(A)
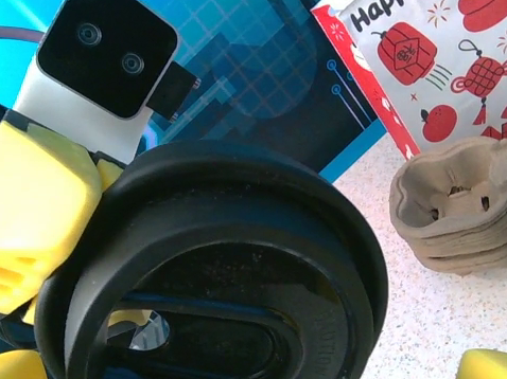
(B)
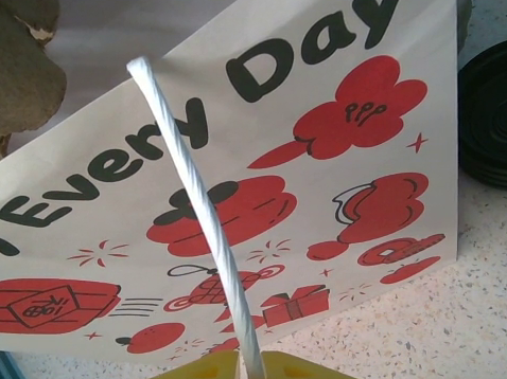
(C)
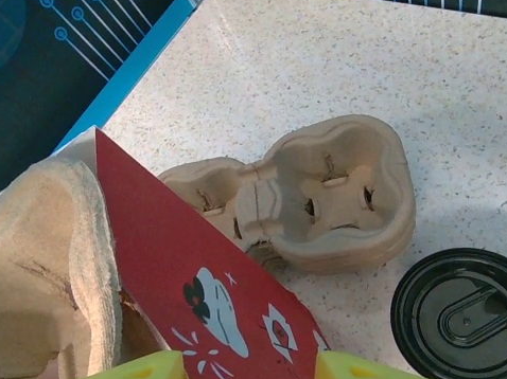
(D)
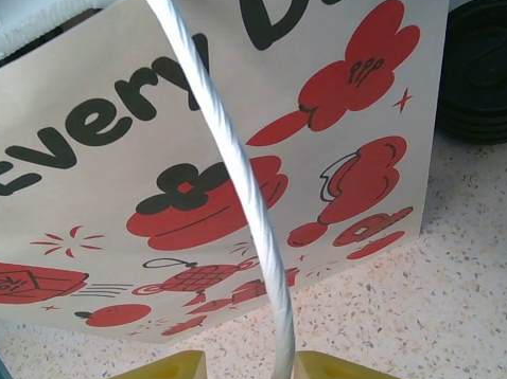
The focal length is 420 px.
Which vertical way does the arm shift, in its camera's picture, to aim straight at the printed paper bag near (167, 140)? Up
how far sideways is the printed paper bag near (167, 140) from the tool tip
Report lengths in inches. 0.9 inches to the left
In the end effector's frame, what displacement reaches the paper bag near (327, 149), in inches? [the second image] 1.0 inches to the right, 1.2 inches up, 2.5 inches forward
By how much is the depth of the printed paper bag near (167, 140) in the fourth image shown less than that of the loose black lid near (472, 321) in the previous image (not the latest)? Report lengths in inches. 6.0 inches
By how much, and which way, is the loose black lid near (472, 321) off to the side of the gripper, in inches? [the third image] 5.7 inches to the right
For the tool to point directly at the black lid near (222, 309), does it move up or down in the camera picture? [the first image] Up
